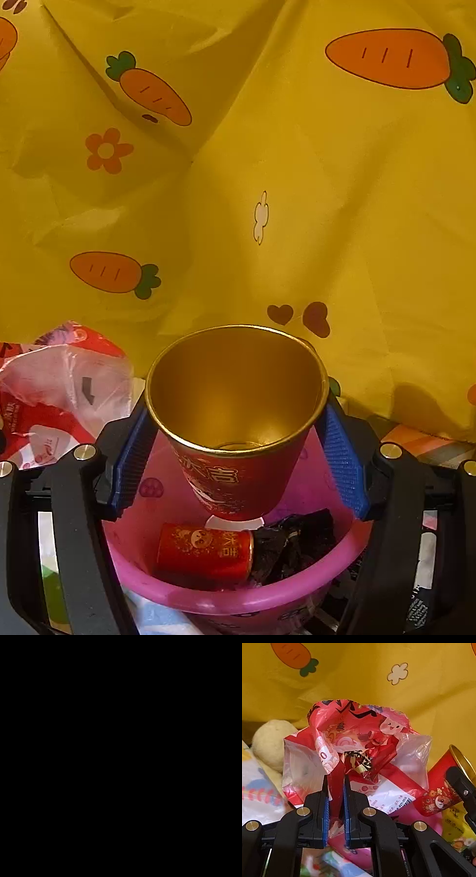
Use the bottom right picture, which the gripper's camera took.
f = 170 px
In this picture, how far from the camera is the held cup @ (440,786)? From where the picture was taken, the held cup @ (440,786) is about 18.2cm away.
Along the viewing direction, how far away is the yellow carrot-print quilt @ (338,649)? The yellow carrot-print quilt @ (338,649) has a depth from the camera of 42.3cm.
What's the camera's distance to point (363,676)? Point (363,676) lies at roughly 44.7cm from the camera.
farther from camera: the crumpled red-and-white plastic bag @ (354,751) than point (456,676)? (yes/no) No.
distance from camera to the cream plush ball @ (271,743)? Along the camera's viewing axis, the cream plush ball @ (271,743) is 35.4cm out.
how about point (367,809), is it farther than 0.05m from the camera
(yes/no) Yes.
